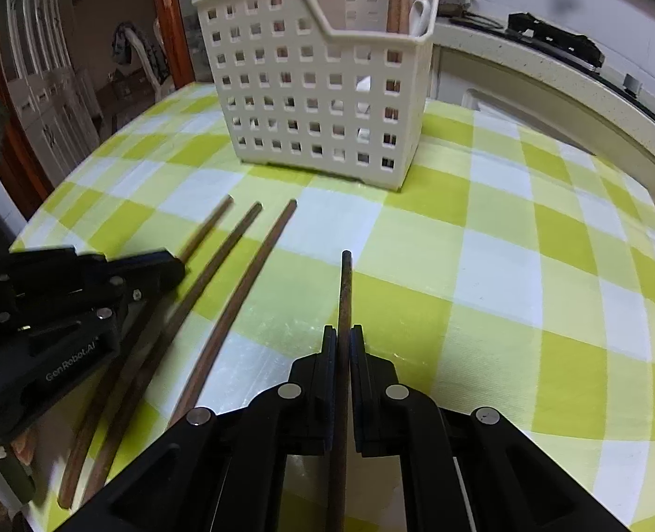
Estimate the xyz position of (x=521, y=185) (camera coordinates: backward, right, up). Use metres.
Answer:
(-0.197, 0.162, 0.068)

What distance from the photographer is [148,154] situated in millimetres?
277

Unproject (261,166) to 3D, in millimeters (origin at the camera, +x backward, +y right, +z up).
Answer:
(-227, -56, 83)

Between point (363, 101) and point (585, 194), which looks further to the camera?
point (585, 194)

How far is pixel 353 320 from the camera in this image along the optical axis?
140mm

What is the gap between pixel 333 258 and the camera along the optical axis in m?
0.164

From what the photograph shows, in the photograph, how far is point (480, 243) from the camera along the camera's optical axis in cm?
16.3

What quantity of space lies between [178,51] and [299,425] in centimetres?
119.9

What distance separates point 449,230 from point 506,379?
0.097m

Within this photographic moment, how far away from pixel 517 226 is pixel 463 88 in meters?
0.371

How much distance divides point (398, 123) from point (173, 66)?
1119 mm

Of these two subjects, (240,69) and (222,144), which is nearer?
(240,69)

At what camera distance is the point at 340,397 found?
11.4 centimetres

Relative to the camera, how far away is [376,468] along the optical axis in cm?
9.7

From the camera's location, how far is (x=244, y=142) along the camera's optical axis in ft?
0.705

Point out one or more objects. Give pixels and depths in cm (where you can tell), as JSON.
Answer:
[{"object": "separate chopstick", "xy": [346, 283], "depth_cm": 15.2}, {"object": "white spoon", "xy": [419, 11]}, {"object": "basket", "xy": [320, 86], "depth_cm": 15.0}]

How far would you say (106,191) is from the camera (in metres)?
0.243

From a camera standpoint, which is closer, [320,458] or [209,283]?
[320,458]
